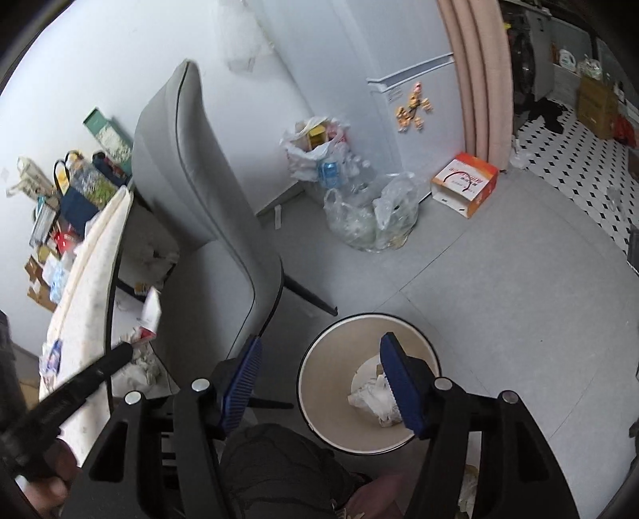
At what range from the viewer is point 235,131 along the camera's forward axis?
919 mm

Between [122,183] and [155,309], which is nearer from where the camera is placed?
[155,309]

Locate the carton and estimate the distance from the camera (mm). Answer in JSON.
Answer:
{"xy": [150, 317], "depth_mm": 182}

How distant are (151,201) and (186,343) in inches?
16.82

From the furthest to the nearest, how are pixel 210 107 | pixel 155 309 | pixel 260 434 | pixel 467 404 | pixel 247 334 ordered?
pixel 210 107, pixel 247 334, pixel 260 434, pixel 155 309, pixel 467 404

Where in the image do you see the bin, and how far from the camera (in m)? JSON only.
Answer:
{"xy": [320, 379], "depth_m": 0.450}

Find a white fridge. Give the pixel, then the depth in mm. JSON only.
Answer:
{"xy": [415, 100], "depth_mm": 612}

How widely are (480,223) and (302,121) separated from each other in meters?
0.894

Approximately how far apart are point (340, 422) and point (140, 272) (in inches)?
46.44

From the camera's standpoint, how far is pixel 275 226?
1276 millimetres

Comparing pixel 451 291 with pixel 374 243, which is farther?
pixel 374 243

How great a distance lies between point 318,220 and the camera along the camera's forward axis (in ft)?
3.848

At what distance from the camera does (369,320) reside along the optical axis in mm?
418

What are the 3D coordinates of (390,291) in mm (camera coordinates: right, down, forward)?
(258, 64, 863)

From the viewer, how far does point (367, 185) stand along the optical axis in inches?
37.43

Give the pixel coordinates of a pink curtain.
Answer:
[479,72]

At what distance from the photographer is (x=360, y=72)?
54.5cm

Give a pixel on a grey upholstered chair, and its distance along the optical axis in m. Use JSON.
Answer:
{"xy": [208, 208], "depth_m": 0.346}

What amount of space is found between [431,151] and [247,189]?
0.880 m

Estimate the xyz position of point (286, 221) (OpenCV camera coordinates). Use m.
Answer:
(-0.173, -0.277, 1.262)

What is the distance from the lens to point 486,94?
0.581 meters

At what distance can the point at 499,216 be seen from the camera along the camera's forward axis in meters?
0.799
